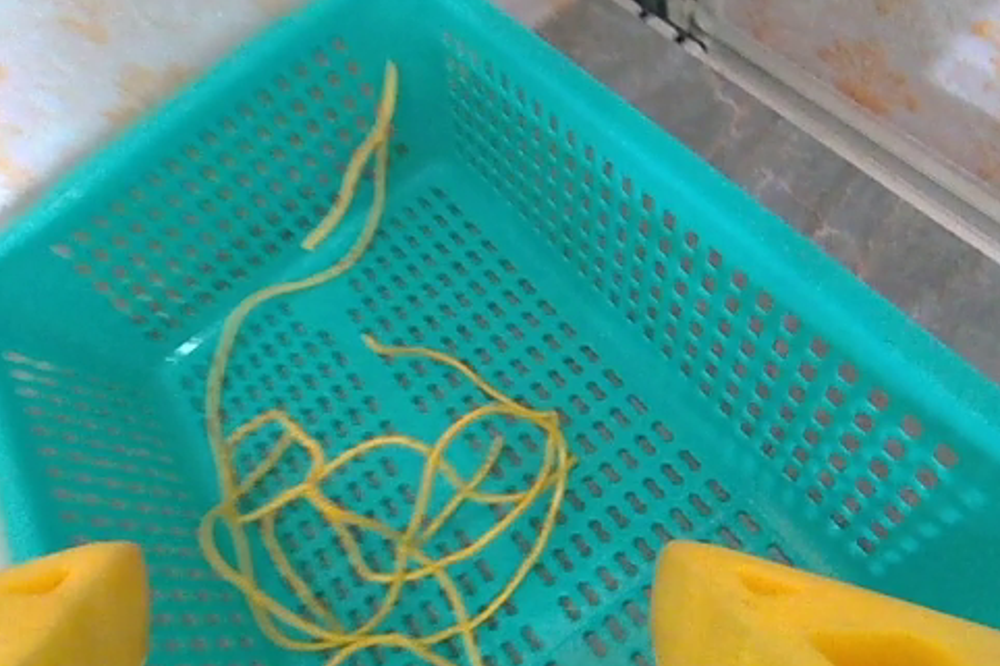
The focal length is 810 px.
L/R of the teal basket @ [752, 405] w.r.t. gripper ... right
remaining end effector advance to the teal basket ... 17.0 cm
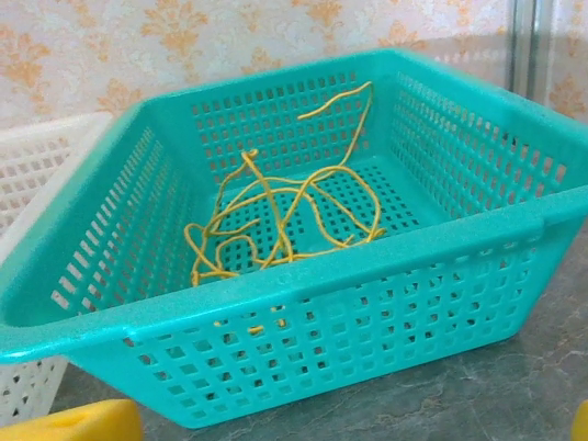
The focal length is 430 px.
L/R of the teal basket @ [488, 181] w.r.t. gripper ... right
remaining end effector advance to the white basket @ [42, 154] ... 31.5 cm
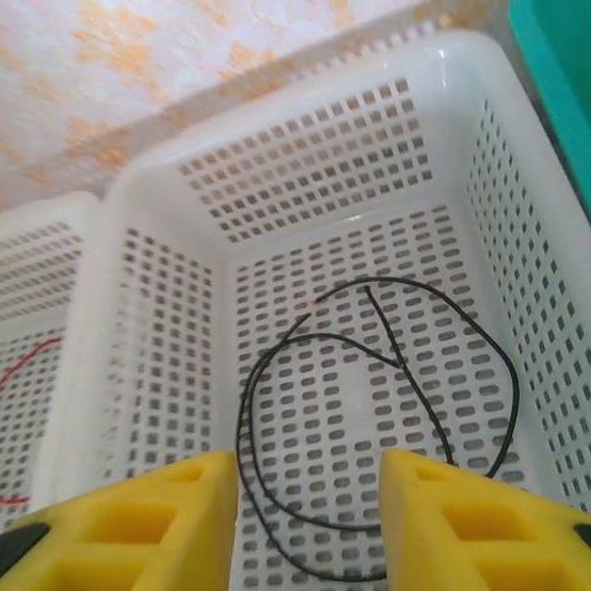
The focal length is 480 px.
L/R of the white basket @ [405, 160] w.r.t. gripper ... right
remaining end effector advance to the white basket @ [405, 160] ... 26.6 cm
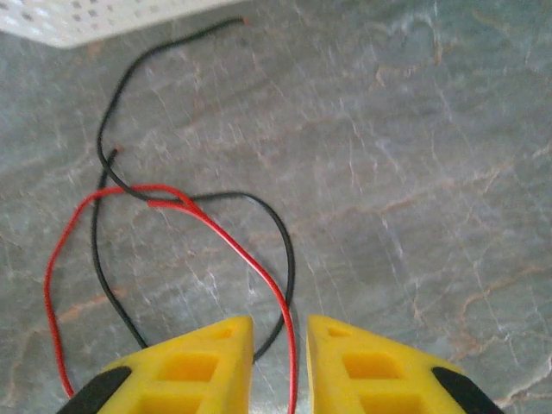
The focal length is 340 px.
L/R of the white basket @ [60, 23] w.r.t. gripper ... left
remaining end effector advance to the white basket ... 14.9 cm
